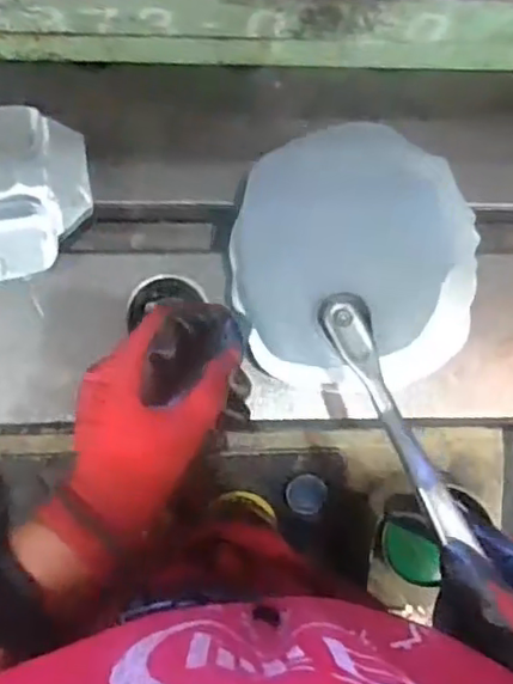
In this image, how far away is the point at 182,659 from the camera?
0.245 metres

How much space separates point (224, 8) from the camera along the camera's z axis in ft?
1.406

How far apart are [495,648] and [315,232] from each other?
0.232 meters

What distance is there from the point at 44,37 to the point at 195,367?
0.242 metres

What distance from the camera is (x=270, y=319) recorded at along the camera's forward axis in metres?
0.440

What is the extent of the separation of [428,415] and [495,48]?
0.243m

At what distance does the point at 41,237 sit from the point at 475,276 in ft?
0.906

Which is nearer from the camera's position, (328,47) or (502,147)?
(328,47)

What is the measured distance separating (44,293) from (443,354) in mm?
259

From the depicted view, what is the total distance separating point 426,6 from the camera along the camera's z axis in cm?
43.1

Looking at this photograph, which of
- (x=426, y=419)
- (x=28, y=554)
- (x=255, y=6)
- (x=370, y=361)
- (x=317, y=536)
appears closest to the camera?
(x=28, y=554)

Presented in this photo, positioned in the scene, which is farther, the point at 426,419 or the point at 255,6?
the point at 426,419

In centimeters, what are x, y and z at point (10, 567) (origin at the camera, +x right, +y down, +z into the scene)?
(-11.7, 10.7, 34.7)

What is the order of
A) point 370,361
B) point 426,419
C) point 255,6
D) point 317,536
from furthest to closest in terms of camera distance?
point 317,536 → point 426,419 → point 255,6 → point 370,361

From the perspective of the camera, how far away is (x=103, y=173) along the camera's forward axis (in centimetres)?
50.0

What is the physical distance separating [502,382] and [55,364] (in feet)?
0.964

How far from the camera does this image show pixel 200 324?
1.287ft

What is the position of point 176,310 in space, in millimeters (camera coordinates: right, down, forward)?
(-44, -17, 395)

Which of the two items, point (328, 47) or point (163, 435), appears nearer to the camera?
point (163, 435)

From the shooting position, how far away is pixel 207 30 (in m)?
0.445

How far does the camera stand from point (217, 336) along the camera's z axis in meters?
0.390

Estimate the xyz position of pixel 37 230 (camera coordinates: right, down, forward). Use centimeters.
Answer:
(-13.7, -7.0, 45.4)

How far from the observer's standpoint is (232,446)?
536 mm
